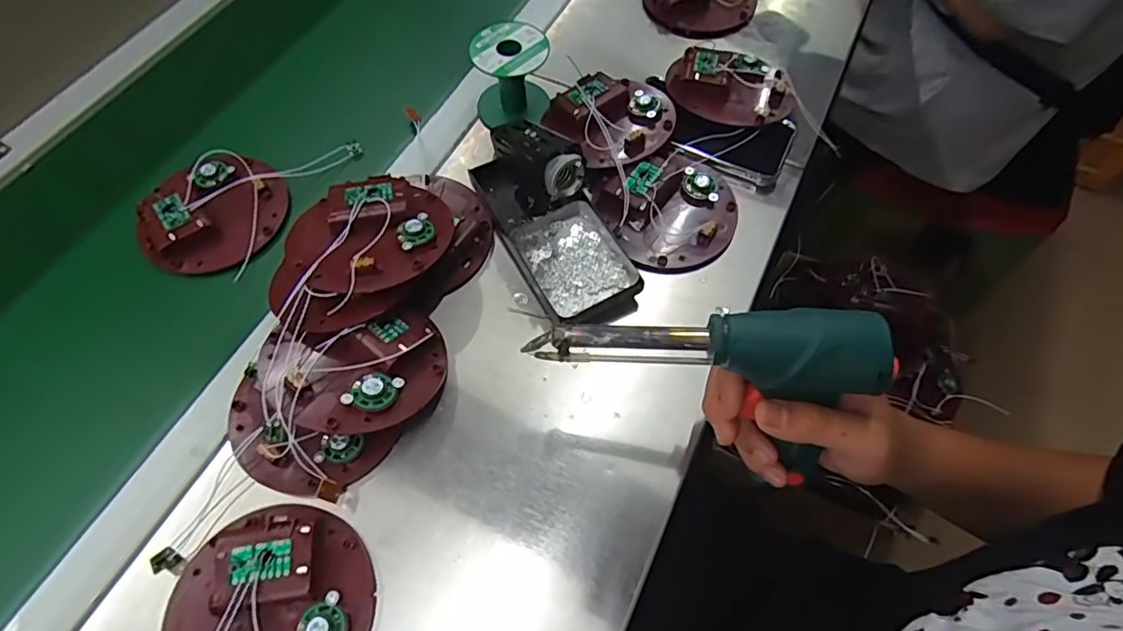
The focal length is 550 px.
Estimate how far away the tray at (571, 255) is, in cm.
44.0
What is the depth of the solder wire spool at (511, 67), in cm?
51.0
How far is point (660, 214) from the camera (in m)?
0.452
